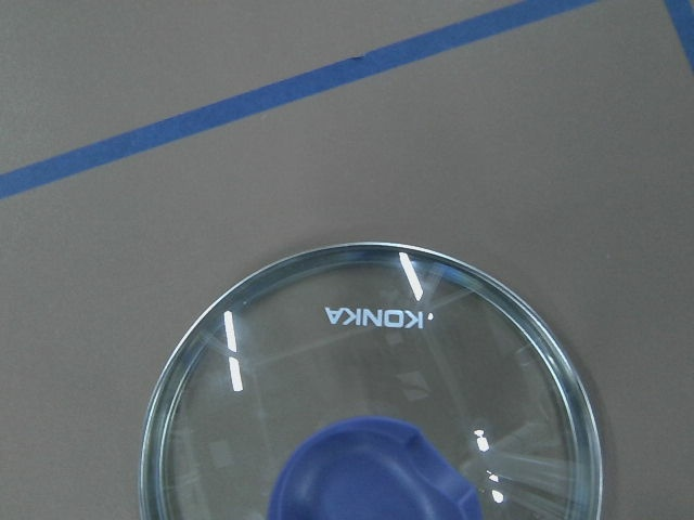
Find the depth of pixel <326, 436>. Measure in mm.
Roughly 147 mm.
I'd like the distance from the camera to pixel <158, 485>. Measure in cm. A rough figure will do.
It's about 20 cm away.
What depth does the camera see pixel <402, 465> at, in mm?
I'd estimate 148 mm.
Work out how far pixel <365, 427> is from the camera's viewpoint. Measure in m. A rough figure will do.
Close to 0.15 m.
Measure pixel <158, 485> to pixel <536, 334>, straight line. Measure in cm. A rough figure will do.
I'd say 16 cm.
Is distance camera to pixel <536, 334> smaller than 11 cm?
Nope.
